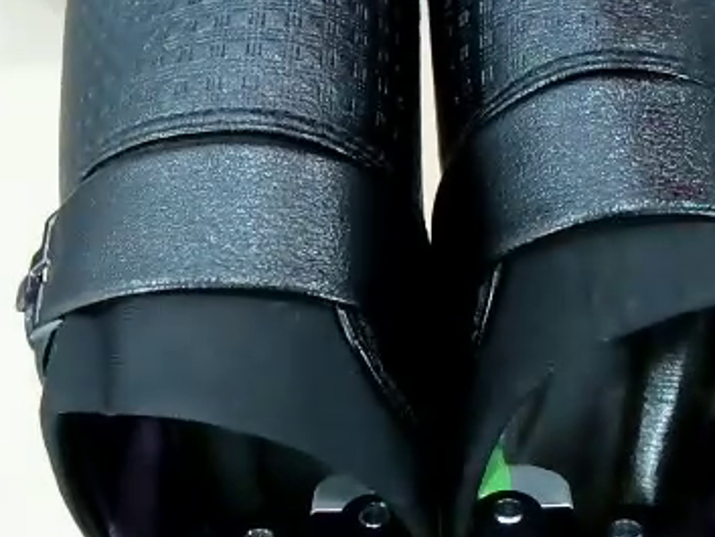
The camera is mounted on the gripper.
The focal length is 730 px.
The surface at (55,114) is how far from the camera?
37.5 cm.
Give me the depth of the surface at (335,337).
10.0 cm.
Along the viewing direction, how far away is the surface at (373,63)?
12.0 cm.
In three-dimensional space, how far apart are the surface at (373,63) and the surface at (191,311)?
5.3 cm.
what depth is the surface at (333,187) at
10.8 cm.
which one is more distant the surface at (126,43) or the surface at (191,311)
The surface at (126,43).
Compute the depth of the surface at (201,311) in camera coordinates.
9.6 cm.
